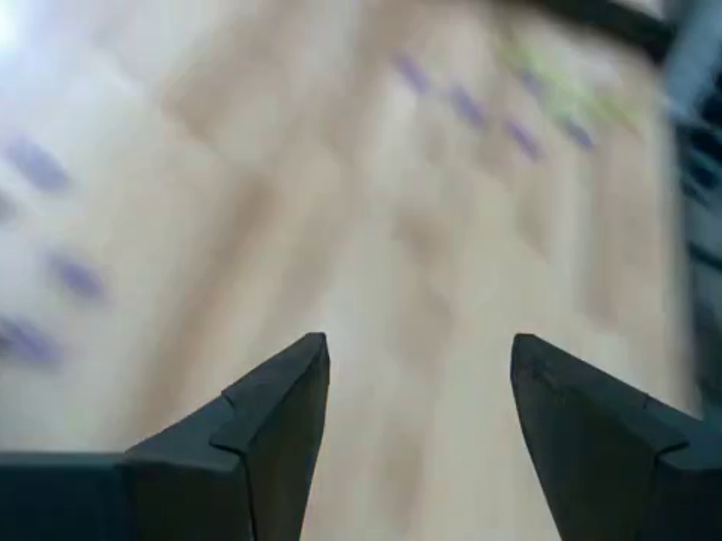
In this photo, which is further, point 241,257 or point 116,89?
point 116,89

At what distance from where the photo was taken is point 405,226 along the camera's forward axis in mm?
413

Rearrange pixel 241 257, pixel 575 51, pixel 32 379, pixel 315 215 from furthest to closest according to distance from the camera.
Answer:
pixel 575 51 > pixel 315 215 > pixel 241 257 > pixel 32 379

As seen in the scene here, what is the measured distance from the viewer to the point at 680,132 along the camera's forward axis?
563mm

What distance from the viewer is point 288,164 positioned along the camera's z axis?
0.419m

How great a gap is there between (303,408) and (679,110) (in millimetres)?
664

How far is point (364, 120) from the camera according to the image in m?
0.463

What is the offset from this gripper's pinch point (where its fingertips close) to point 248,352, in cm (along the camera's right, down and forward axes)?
(-9.0, 3.6, 22.4)

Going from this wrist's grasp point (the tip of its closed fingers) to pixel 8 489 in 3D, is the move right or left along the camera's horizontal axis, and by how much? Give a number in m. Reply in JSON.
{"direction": "left", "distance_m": 0.040}

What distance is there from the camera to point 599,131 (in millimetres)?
532

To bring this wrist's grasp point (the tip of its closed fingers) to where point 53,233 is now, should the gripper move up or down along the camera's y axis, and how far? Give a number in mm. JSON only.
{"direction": "up", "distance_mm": 46}

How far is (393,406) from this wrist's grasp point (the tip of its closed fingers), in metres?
0.238

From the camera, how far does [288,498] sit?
74 mm

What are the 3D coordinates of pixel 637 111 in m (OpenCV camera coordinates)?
(0.329, -0.189, 0.564)

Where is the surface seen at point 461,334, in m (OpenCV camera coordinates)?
(0.077, 0.049, 0.373)

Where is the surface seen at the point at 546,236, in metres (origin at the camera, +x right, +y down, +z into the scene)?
(0.171, -0.031, 0.440)

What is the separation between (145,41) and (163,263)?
0.238m

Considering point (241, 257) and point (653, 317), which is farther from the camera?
point (653, 317)

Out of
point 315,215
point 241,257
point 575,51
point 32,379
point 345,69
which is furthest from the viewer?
point 575,51

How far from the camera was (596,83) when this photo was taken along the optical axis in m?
0.576

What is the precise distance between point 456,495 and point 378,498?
53mm

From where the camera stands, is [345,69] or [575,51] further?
[575,51]

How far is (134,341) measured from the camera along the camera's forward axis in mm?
321

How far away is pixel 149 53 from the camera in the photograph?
0.448 m

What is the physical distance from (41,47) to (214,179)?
19.8 centimetres

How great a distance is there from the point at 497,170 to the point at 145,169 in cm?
31.2

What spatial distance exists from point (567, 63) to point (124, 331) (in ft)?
1.849
